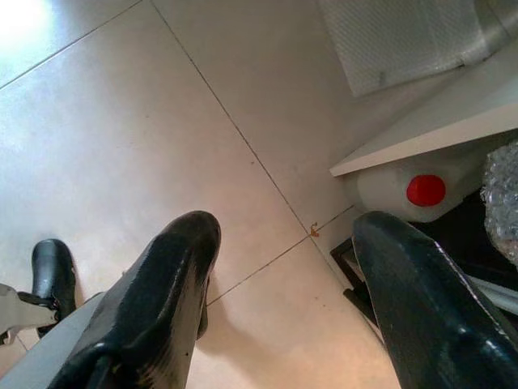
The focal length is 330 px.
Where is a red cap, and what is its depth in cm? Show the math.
Position in the image: (426, 190)
Edge pixels: (406, 190), (445, 190)
Size in pixels = 445 − 406 = 39 px
Actual size ≈ 5.5 cm
Distance from the camera = focal length × actual size / size in pixels = 330 × 5.5 / 39 = 46.5 cm
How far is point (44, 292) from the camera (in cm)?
59.7
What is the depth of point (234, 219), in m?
0.671
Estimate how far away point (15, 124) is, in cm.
63.6
